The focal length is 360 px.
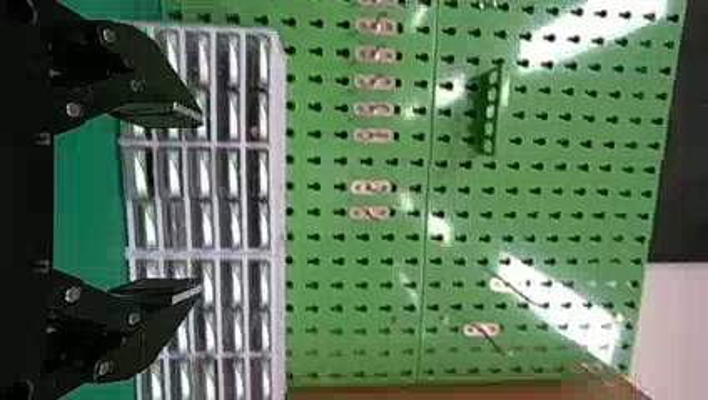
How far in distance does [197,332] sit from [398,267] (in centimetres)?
39.4

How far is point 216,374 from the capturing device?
593mm

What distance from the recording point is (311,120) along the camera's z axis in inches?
27.56

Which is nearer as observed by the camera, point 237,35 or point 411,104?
point 237,35

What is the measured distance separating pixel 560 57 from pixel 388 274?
56.1cm

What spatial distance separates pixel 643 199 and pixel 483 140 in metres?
0.399

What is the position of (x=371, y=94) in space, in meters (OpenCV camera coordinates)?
(0.030, -0.213, 0.701)

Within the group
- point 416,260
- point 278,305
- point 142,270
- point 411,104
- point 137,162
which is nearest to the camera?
point 137,162

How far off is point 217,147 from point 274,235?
16.1 centimetres

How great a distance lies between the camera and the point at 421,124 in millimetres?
716

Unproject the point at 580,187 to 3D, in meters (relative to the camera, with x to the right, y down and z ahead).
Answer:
(0.476, -0.034, 0.759)

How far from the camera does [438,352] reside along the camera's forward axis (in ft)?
2.601

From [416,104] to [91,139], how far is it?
1.762 ft

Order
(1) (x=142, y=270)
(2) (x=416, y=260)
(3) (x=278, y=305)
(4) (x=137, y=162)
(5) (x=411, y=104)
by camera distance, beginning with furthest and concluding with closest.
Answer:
1. (2) (x=416, y=260)
2. (5) (x=411, y=104)
3. (3) (x=278, y=305)
4. (1) (x=142, y=270)
5. (4) (x=137, y=162)

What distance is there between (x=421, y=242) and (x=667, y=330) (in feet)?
2.626

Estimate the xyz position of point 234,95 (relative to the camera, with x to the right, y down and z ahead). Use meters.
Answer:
(-0.179, -0.159, 0.532)

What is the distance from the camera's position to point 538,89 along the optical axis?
723 mm

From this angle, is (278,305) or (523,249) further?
(523,249)

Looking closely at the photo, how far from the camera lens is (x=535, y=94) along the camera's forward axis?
0.724 m

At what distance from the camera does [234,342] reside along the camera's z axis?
58.8 centimetres

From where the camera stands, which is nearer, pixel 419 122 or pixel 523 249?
pixel 419 122

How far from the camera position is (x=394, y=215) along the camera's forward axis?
74.0 cm

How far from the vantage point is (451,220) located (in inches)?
29.52
